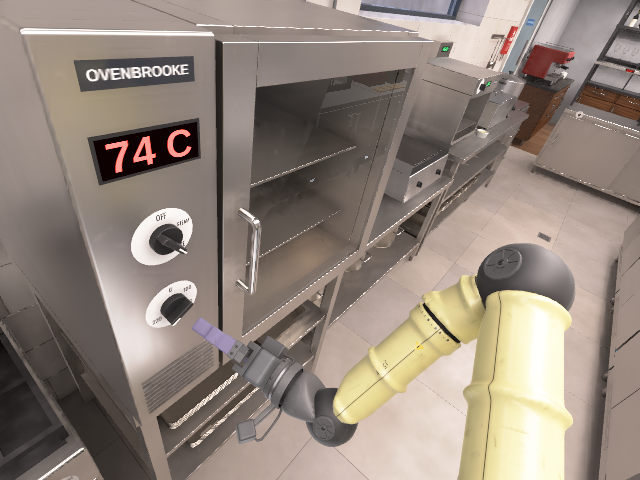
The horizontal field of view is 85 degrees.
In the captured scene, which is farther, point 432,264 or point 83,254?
point 432,264

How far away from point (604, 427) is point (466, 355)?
2.283 ft

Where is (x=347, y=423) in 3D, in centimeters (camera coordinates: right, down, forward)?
(3.7, 24.6, 46.6)

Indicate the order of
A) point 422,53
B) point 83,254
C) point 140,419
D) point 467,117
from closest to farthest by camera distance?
point 83,254 → point 140,419 → point 422,53 → point 467,117

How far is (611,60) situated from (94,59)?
8853mm

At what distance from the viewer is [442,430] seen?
172.7cm

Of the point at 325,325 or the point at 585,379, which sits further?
the point at 585,379

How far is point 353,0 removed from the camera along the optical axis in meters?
1.72

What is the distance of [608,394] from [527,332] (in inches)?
86.86

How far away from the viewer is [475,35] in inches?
127.07

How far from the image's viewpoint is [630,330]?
77.67 inches

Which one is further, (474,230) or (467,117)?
(474,230)

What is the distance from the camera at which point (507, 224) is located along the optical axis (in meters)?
3.51

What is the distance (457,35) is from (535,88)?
10.474 ft

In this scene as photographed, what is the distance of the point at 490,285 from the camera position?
385mm

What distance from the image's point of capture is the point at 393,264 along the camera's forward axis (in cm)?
237.2

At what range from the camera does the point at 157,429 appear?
34.71 inches

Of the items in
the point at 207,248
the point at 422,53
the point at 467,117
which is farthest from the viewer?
the point at 467,117

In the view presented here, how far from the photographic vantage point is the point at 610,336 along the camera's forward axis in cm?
247.4

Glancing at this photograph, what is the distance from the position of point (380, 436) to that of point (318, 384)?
1.37m

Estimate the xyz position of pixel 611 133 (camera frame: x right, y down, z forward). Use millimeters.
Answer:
(3435, -1255, 4088)

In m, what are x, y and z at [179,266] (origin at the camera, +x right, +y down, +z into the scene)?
(-0.233, 0.044, 0.576)

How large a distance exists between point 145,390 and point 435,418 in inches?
61.63
